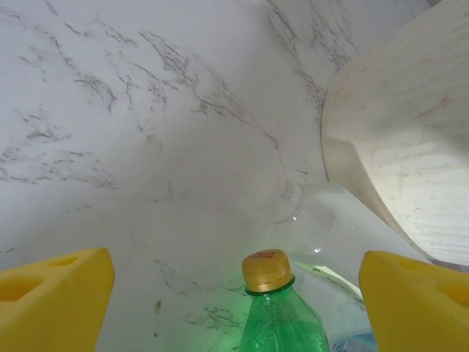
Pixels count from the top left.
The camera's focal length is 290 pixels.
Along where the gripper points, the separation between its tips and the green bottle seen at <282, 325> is 3.4 cm.
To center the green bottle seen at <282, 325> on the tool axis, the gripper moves 2.7 cm right and 8.7 cm down.
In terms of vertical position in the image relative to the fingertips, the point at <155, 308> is further down.
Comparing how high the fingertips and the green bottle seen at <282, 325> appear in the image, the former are higher.
